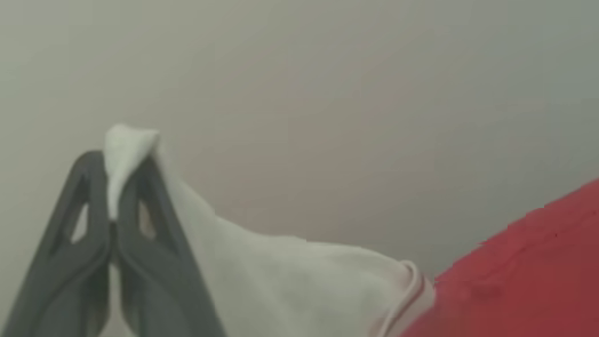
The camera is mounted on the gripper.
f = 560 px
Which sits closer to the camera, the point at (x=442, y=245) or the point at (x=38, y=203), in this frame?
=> point at (x=38, y=203)
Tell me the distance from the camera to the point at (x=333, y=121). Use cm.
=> 42.3
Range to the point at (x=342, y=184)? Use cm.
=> 44.8
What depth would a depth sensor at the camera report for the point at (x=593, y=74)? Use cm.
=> 52.2
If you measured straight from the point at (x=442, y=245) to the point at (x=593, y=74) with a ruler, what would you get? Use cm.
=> 18.2
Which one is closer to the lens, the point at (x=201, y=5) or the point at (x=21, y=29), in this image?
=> point at (x=21, y=29)
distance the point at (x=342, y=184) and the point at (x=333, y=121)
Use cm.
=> 5.2
